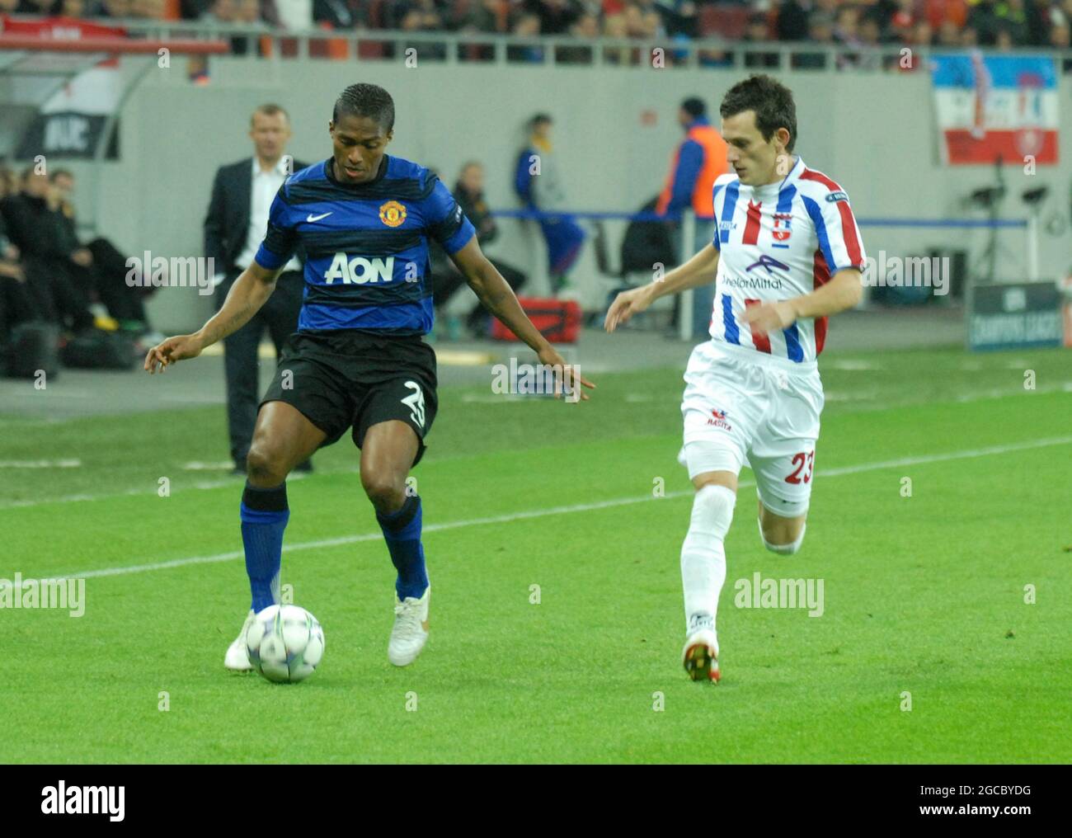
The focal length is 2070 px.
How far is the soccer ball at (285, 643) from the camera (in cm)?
722.7
